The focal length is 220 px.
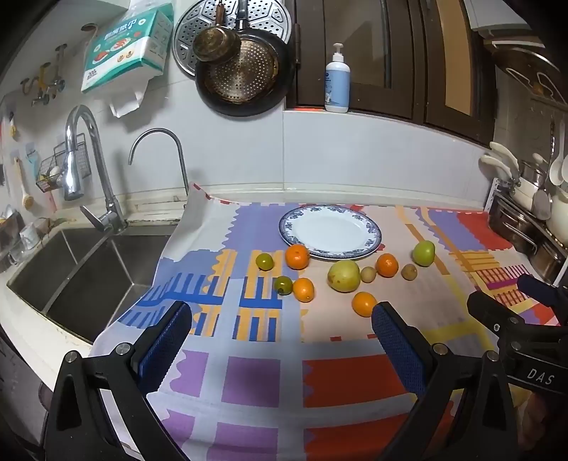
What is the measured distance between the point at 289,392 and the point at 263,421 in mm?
45

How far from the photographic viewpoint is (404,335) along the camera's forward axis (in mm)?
71

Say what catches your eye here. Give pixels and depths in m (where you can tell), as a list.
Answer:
- yellow-green pear (343,276): 0.299 m
- green apple (423,253): 0.343 m
- steel sink (85,269)
- pump bottle (337,81): 0.398 m

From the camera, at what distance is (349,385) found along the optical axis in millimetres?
197

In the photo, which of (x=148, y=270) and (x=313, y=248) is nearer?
(x=313, y=248)

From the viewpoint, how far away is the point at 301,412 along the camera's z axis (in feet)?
0.572

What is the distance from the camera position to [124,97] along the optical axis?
34.0 cm

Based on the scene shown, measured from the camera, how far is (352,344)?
0.244 meters

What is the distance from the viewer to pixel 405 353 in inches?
2.63

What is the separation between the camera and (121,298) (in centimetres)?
54.0

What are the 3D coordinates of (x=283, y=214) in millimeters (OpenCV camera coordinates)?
(5, -65, 526)

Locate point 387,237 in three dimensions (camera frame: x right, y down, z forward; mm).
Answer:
(237, -8, 446)

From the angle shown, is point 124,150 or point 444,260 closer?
point 444,260

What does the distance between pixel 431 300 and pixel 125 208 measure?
837 mm

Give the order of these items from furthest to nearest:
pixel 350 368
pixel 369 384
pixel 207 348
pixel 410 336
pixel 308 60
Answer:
pixel 308 60
pixel 207 348
pixel 350 368
pixel 369 384
pixel 410 336

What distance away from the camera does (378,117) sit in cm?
44.4

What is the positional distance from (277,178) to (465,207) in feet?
2.068

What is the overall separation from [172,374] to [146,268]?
0.454 meters
